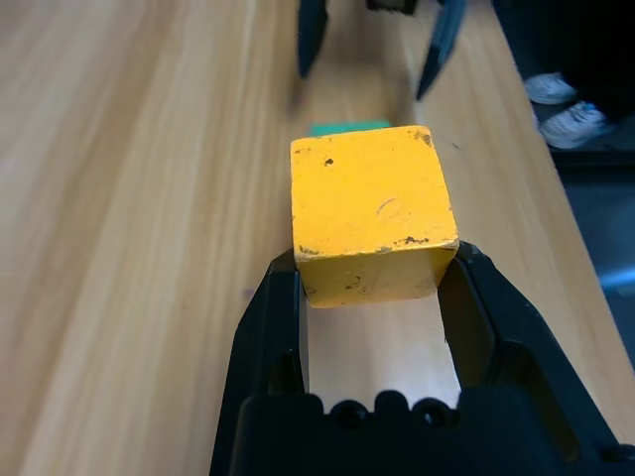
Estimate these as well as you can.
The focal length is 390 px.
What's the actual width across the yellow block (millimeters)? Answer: 42
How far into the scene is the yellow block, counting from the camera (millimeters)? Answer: 101
